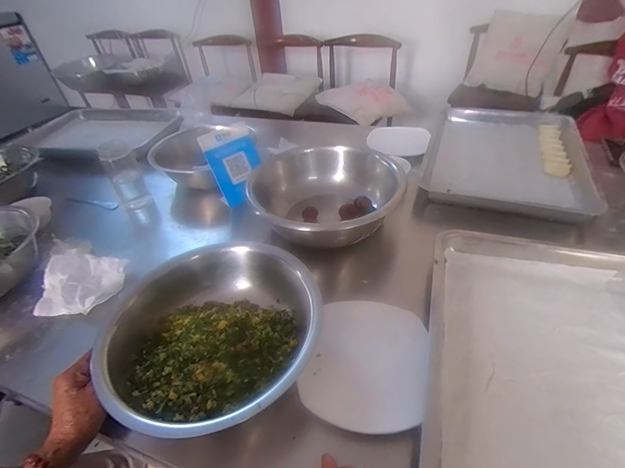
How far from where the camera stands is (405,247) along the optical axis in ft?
2.397

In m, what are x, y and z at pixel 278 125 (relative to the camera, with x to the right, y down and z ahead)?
(-0.126, -0.398, 1.215)

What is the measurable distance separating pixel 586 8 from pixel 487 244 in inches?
46.64

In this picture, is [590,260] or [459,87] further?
[459,87]

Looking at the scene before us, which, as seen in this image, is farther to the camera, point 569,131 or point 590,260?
point 569,131

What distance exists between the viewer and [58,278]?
0.596 meters

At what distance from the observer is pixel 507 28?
170.2 cm

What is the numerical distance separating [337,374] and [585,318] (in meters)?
0.372

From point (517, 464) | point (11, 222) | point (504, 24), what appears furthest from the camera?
point (504, 24)

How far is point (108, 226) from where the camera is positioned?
0.803 m

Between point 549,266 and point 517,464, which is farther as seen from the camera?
point 549,266

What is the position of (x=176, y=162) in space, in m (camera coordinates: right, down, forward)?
(-0.424, -0.225, 1.036)

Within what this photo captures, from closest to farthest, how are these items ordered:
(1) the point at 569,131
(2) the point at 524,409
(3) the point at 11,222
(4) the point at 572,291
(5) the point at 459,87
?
(2) the point at 524,409
(4) the point at 572,291
(3) the point at 11,222
(1) the point at 569,131
(5) the point at 459,87

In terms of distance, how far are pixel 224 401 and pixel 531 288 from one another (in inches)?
19.30

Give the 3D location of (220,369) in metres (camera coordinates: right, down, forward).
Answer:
(-0.114, 0.168, 0.412)

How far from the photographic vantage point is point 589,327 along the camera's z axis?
18.50 inches

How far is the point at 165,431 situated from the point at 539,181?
861mm

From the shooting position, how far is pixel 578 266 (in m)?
0.540

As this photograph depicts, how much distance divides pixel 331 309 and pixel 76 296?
1.452ft

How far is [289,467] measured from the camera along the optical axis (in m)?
0.438

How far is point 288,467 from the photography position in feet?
1.439

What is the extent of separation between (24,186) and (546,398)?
118.6 cm

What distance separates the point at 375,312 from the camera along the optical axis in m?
0.514
